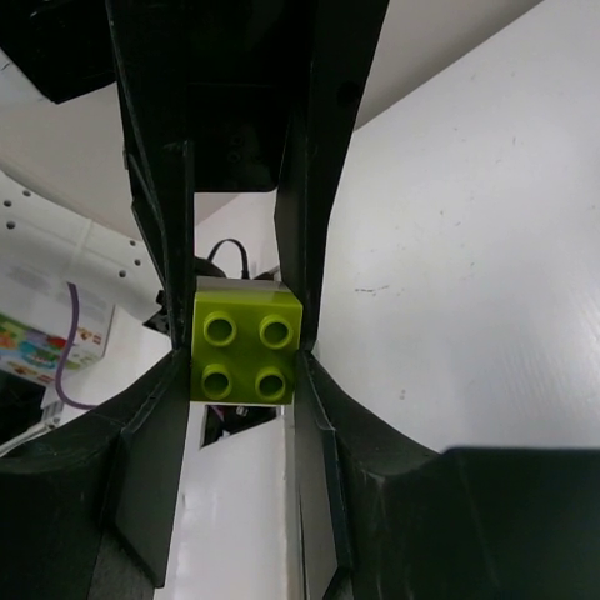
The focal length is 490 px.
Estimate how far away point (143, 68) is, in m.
0.136
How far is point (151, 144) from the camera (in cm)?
14.0
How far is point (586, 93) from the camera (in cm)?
43.8
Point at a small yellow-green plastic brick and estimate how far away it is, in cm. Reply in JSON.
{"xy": [245, 336], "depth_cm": 14.2}
